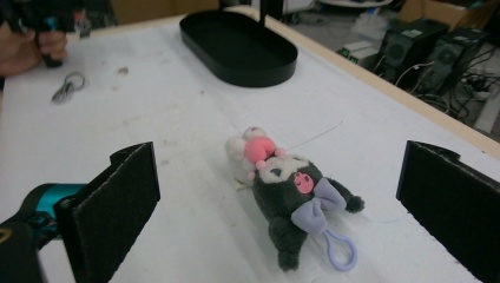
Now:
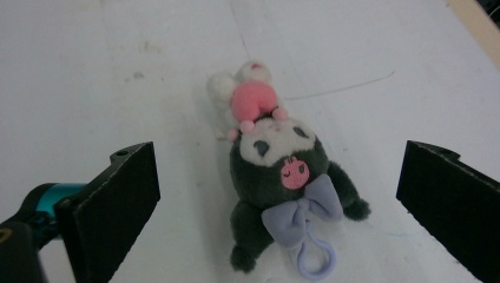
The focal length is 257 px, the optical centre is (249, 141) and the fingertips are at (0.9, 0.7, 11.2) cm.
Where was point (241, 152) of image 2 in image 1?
[263, 179]
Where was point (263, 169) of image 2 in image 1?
[282, 183]
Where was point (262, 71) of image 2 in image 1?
[259, 130]
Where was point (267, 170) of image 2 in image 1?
[285, 183]
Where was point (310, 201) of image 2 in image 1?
[320, 198]
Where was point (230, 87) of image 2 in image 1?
[242, 143]
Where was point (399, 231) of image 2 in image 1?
[392, 218]
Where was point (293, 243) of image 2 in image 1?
[319, 228]
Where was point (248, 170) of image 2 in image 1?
[271, 189]
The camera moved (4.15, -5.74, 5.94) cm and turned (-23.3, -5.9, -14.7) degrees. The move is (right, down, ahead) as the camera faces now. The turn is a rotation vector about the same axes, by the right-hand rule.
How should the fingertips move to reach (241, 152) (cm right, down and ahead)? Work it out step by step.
In image 1: (263, 179)
Lens distortion: small
Without the rotation = (263, 179) rotated by (23.3, 5.9, 14.7) degrees = (294, 80)
Shift in y = 80 - 152 = -72 px
Pixels from centre = 80 - 141 = -61 px
Depth = (focal length * move down - pixels from centre * move ahead) / shift = (257 * (-5.74) - (-61) * 5.94) / (-72) = (-1475.18 - (-362.34)) / (-72) = -1112.84 / (-72) = 15.5 cm
Right of the camera = (x - centre x) * depth / focal length = (241 - 249) * 15.5 / 257 = -0.5 cm
Down from the camera = (y - centre y) * depth / focal length = (152 - 141) * 15.5 / 257 = 0.7 cm
Offset = (right, down, depth) - fingertips = (-0.5, 0.7, 15.5) - (0.9, 0.7, 11.2) = (-1.4, 0.0, 4.3) cm
If I closed now, would that point be between the fingertips? no
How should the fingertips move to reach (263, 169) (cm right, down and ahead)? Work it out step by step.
In image 1: (282, 183)
Lens distortion: small
Without the rotation = (282, 183) rotated by (23.3, 5.9, 14.7) degrees = (311, 89)
Shift in y = 89 - 169 = -80 px
Pixels from centre = 89 - 141 = -52 px
Depth = (focal length * move down - pixels from centre * move ahead) / shift = (257 * (-5.74) - (-52) * 5.94) / (-80) = (-1475.18 - (-308.88)) / (-80) = -1166.3 / (-80) = 14.6 cm
Right of the camera = (x - centre x) * depth / focal length = (263 - 249) * 14.6 / 257 = 0.8 cm
Down from the camera = (y - centre y) * depth / focal length = (169 - 141) * 14.6 / 257 = 1.6 cm
Offset = (right, down, depth) - fingertips = (0.8, 1.6, 14.6) - (0.9, 0.7, 11.2) = (-0.1, 0.9, 3.4) cm
If I closed now, would that point be between the fingertips? no
